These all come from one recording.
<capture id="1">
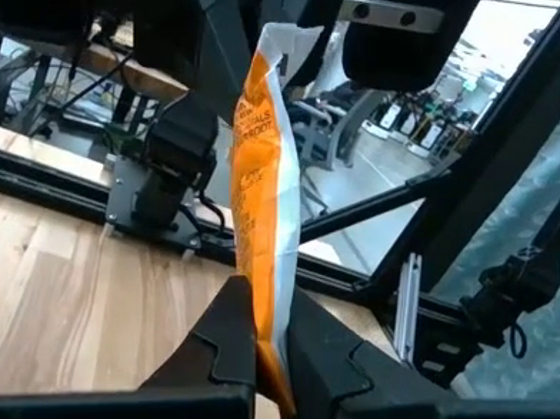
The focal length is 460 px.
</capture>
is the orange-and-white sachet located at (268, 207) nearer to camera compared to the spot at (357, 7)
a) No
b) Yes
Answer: b
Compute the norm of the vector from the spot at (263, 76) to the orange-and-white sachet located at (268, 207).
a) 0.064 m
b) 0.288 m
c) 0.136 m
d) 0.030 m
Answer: d
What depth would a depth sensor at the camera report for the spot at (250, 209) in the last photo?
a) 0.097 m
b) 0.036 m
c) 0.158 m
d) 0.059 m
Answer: a
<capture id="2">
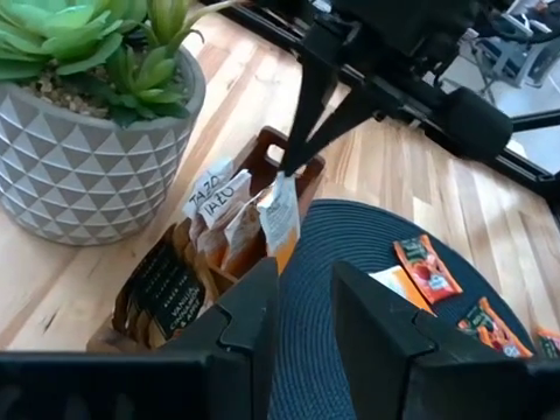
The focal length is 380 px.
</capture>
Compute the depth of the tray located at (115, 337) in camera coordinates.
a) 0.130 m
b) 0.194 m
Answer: b
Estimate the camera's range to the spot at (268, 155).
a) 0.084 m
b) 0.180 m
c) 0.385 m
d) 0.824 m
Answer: c
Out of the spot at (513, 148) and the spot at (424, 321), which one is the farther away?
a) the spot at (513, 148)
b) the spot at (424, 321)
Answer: a
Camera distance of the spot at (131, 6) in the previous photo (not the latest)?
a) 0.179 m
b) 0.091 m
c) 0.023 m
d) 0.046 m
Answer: a
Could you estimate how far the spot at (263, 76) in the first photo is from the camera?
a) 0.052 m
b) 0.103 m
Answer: b
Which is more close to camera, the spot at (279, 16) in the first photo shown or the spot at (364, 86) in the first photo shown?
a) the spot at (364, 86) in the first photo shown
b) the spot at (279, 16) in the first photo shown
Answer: b
